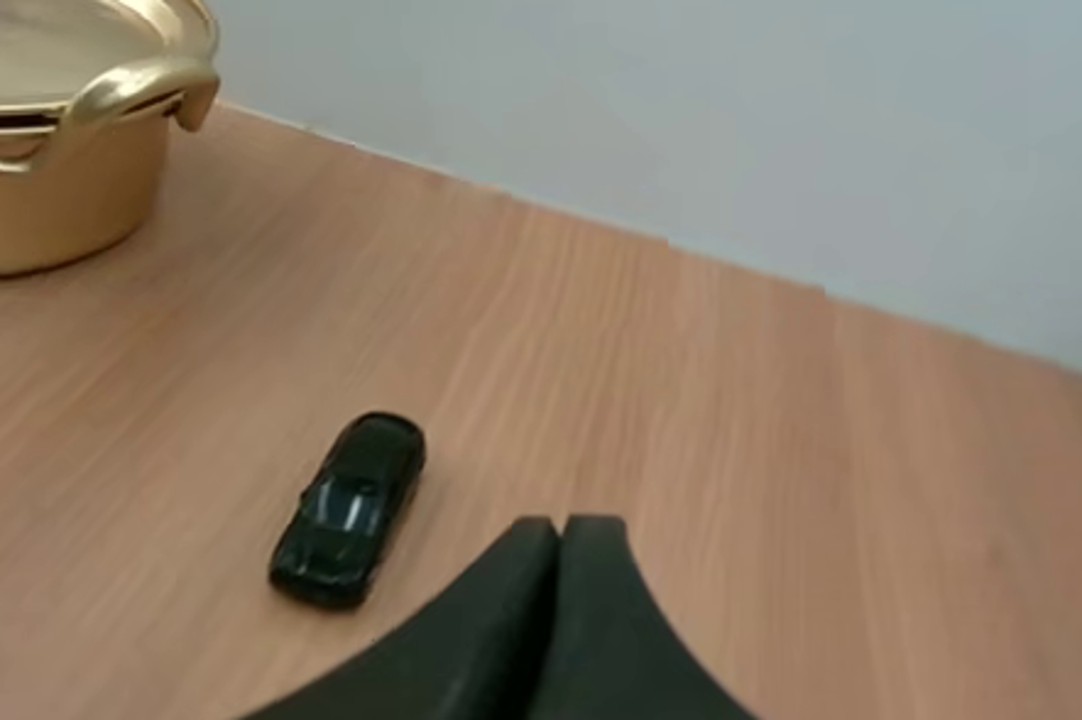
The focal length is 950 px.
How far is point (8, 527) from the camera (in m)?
0.253
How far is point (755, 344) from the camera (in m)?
0.442
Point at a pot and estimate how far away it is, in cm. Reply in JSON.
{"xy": [13, 108], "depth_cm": 28.8}
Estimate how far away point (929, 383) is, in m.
0.458
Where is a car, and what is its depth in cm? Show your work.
Location: (348, 510)
Edges: (305, 488), (394, 529)
Apparent span = √((394 − 305)² + (529 − 488)²) = 98 px
Actual span ≈ 2.8 cm
Depth = focal length × actual span ÷ apparent span = 950 × 2.8 ÷ 98 = 27.1 cm
